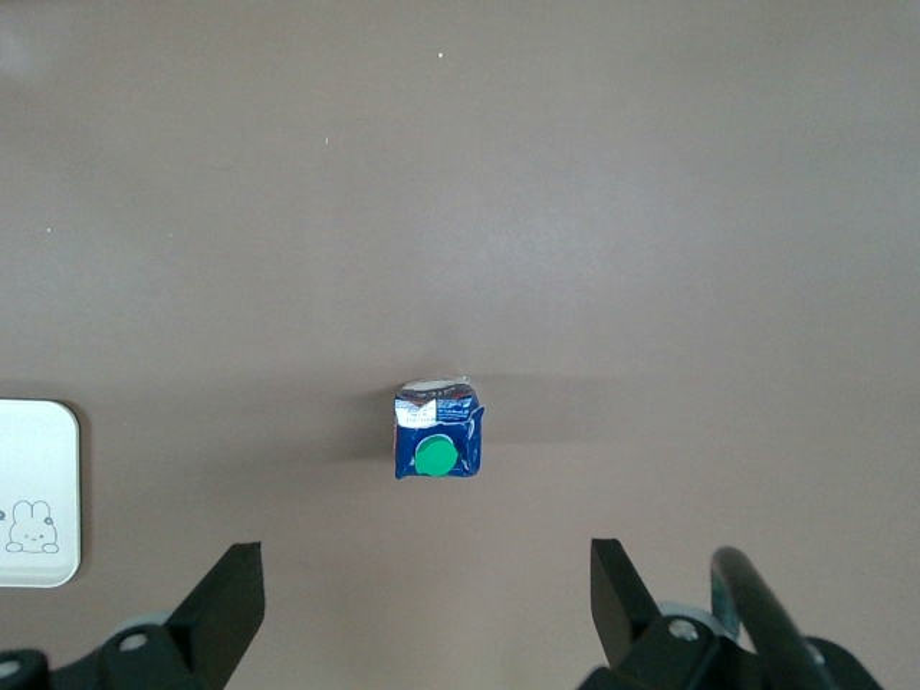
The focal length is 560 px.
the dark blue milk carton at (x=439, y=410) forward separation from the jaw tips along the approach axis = 28 cm
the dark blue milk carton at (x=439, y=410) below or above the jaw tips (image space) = above
